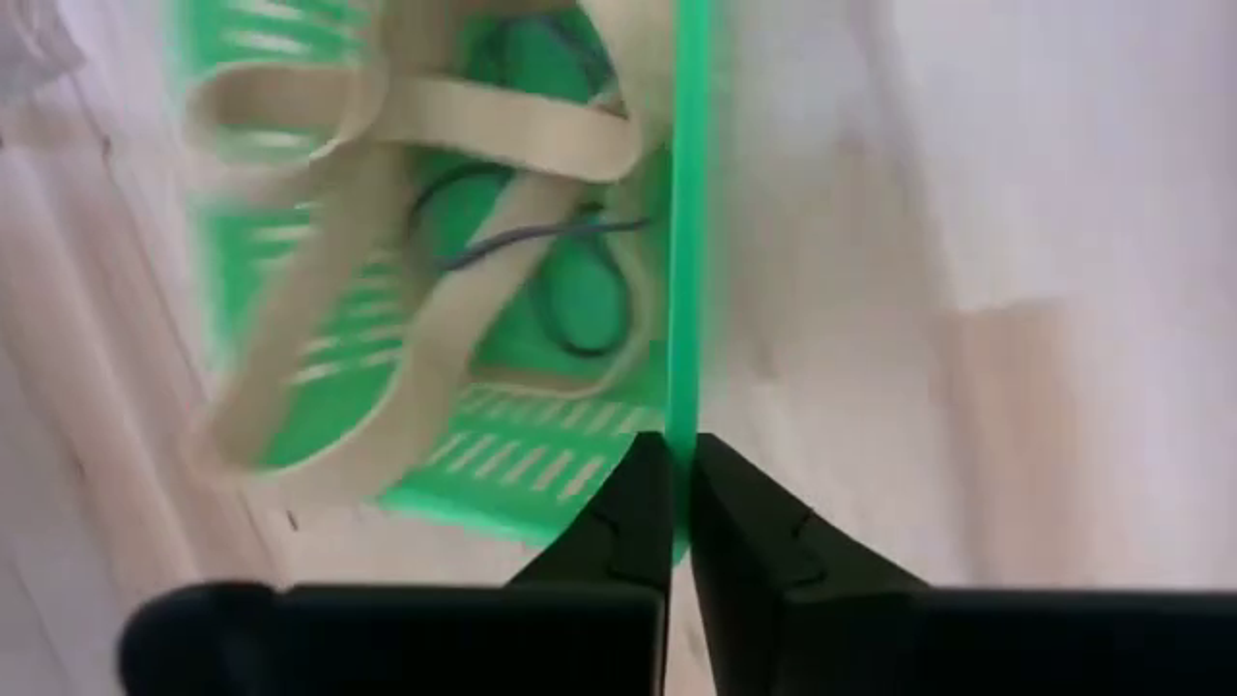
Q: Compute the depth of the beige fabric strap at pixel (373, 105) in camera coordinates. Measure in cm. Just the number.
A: 14.5
